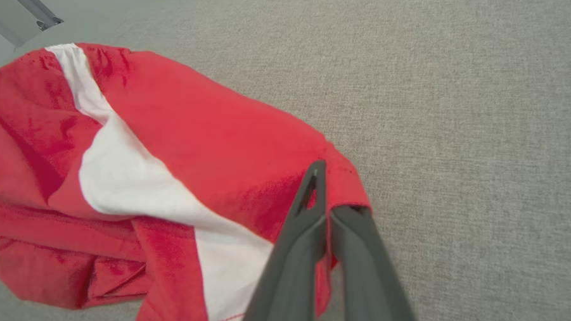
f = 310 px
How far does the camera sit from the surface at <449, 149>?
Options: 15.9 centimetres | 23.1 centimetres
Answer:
15.9 centimetres
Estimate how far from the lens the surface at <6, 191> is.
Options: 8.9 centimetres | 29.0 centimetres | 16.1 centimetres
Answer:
16.1 centimetres
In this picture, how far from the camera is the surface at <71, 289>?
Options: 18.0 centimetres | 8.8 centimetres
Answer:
18.0 centimetres
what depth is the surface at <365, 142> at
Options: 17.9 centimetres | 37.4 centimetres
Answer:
17.9 centimetres
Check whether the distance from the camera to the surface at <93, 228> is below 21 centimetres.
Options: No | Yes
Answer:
Yes
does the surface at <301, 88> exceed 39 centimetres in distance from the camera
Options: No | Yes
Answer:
No
